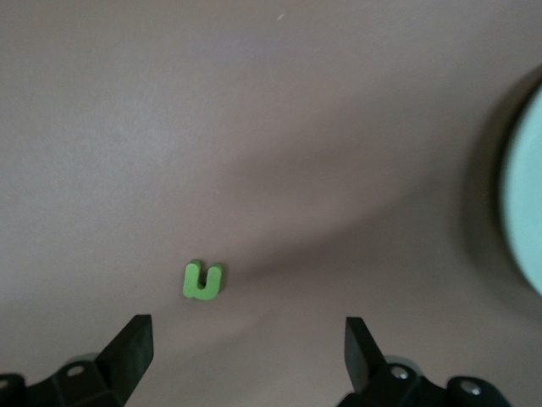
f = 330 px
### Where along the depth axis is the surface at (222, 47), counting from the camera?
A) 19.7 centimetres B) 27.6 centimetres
A

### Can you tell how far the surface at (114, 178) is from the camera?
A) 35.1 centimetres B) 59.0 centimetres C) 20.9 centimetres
C

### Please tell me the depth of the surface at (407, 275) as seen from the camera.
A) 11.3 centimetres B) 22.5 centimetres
B

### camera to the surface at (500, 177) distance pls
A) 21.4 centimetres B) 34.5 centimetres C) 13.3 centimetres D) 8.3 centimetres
A

